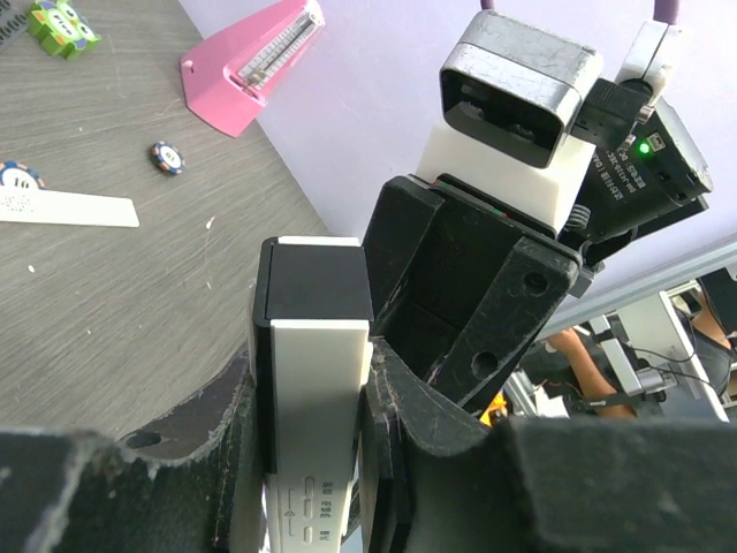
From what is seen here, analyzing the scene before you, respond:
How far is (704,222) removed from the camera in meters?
0.779

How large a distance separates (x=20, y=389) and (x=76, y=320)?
2.78 inches

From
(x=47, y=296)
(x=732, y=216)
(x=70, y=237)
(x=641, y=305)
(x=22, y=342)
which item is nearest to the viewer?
(x=22, y=342)

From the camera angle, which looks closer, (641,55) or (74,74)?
(641,55)

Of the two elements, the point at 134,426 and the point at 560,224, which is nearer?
the point at 560,224

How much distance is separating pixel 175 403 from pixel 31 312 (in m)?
0.136

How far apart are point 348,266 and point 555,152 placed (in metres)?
0.098

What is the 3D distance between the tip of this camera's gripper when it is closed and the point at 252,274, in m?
0.466

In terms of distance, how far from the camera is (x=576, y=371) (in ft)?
3.344

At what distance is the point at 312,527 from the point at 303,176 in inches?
30.25

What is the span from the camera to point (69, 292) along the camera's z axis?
0.370m

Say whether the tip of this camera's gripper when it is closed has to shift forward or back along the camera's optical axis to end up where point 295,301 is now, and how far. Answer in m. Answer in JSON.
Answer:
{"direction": "back", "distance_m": 0.055}

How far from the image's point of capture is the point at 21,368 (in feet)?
1.029

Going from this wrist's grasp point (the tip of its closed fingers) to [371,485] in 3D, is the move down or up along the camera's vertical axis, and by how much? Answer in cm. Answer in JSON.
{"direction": "down", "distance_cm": 2.2}

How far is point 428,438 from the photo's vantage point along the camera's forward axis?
0.232 feet

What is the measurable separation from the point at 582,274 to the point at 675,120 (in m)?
0.085

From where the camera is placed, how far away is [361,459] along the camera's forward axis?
4.57 inches

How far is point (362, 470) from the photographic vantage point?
0.114 meters

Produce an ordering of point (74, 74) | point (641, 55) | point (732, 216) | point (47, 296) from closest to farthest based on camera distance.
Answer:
point (641, 55)
point (47, 296)
point (74, 74)
point (732, 216)

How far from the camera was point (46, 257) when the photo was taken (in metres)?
0.365

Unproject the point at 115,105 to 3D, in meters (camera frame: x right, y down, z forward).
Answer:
(-0.273, -0.185, 0.514)

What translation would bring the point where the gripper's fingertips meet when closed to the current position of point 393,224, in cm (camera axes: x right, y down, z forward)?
(2.4, -3.8, 3.7)

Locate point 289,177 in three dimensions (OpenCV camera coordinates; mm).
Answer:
(-131, -162, 811)

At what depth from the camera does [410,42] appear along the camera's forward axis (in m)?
0.754

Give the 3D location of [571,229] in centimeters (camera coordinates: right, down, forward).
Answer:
(9.2, -2.1, 23.5)

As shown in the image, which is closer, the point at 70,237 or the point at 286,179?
the point at 70,237

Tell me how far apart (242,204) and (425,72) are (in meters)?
0.354
